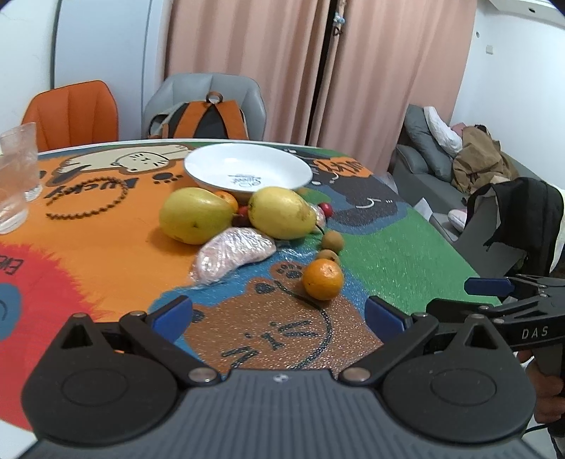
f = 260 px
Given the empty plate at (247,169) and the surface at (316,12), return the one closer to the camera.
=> The empty plate at (247,169)
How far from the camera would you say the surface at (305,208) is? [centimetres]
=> 30cm
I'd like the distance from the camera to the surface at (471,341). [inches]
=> 3in
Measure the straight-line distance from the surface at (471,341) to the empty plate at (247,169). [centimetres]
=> 44cm
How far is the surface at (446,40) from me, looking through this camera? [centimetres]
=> 145cm
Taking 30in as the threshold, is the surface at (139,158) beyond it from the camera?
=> No
